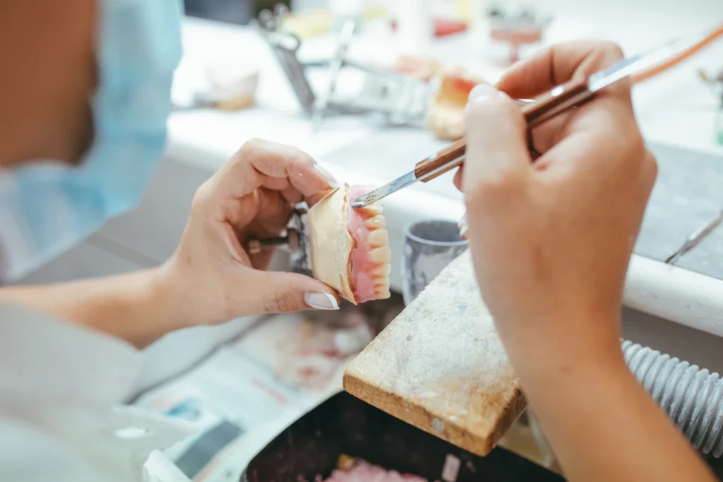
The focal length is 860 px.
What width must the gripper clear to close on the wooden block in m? ~0.072 metres
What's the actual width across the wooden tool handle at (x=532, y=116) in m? ~0.009 metres
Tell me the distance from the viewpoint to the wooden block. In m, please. ~0.413 metres
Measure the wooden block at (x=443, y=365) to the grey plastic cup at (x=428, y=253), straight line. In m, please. ~0.120 metres
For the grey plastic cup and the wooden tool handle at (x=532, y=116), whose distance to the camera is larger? The grey plastic cup
